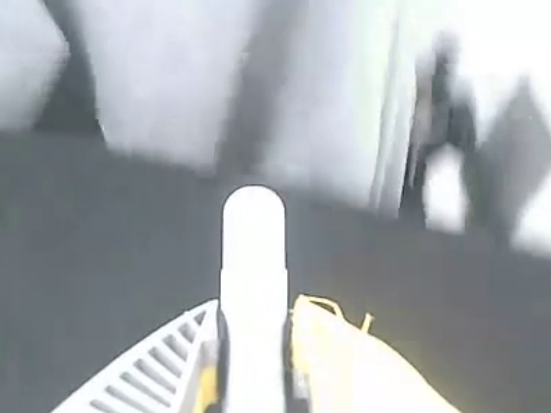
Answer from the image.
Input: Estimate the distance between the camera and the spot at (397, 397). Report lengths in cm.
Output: about 9.6 centimetres
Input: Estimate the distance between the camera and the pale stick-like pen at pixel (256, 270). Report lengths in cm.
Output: about 13.4 centimetres
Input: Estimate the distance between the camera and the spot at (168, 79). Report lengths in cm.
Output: about 55.5 centimetres
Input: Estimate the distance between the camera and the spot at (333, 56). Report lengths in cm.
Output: about 59.7 centimetres
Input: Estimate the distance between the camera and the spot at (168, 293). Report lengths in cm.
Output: about 33.2 centimetres
